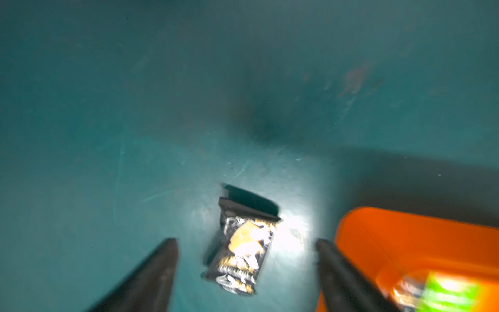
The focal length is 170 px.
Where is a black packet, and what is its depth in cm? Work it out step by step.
Position in the image: (248, 225)
Edges: (222, 287), (250, 208)
Apparent size = sqrt((250 - 222)^2 + (287 - 208)^2) = 84 px
True size ≈ 6.7 cm
Depth = focal length * true size / apparent size = 170 * 6.7 / 84 = 13.6 cm
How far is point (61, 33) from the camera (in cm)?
13.6
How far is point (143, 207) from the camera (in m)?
0.16
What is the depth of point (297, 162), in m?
0.14
